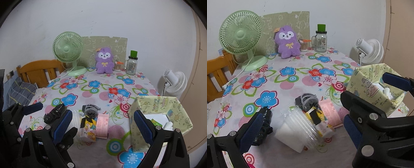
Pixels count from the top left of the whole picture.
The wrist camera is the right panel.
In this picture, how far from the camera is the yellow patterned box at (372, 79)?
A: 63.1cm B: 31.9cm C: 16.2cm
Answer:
B
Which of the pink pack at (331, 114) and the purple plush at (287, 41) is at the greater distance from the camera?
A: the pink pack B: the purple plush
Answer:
B
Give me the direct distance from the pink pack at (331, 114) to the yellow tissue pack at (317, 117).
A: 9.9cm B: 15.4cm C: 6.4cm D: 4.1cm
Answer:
C
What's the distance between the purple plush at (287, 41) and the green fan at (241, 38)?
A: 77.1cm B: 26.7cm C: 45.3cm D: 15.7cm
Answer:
B
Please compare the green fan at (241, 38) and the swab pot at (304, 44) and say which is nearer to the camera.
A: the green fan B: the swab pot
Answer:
A
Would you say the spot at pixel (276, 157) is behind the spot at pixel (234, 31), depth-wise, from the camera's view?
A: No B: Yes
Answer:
A
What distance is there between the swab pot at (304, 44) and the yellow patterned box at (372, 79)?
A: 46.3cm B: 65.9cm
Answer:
A
